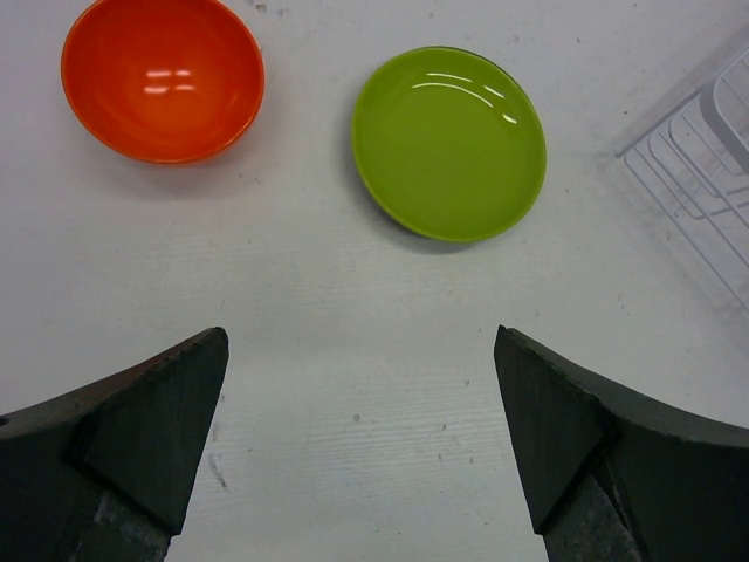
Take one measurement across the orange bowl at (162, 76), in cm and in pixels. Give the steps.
True span: about 11.2 cm
Opposite edges: (62, 81), (263, 81)
Span in the image = 263 - 62 = 201 px
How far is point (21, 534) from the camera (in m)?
0.07
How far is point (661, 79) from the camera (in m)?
0.41
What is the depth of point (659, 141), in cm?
39.8
